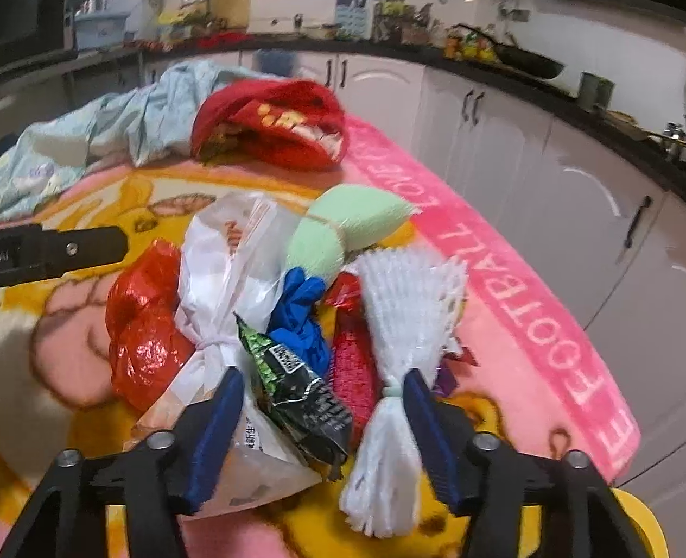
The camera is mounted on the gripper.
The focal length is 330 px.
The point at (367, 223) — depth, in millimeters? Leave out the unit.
244
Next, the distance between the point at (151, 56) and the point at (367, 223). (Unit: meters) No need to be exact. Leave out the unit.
1.42
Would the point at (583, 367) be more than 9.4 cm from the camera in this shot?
Yes
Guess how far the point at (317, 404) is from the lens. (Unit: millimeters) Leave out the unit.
119
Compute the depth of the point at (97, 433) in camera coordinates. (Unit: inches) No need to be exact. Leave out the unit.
6
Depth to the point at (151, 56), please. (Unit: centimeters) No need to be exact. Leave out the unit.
99
